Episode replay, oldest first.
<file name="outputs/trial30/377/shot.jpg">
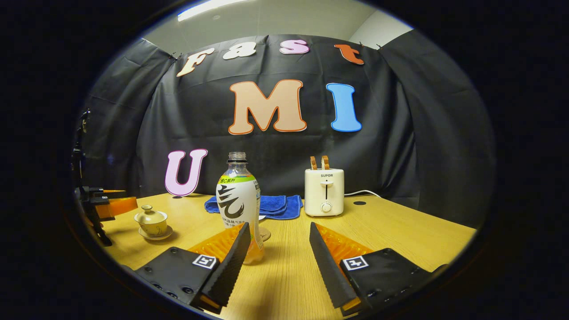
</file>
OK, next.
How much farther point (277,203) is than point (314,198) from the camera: 129 mm.
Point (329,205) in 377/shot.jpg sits 380 mm from the camera.
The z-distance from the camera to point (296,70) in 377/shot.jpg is 636 mm.
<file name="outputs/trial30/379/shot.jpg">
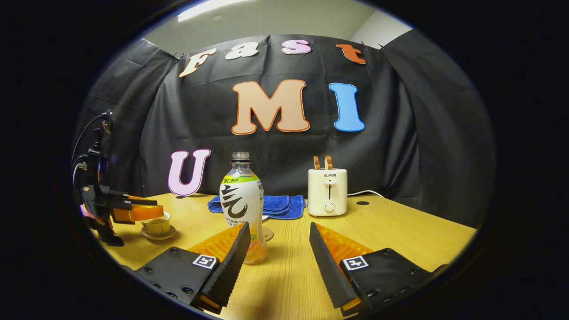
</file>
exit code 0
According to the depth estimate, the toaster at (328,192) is 389 mm from the camera.
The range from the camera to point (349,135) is 607 mm.
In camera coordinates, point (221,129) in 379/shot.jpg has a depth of 681 mm.
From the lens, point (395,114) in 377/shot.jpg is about 551 mm away.
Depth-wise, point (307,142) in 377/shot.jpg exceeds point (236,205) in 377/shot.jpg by 481 mm.
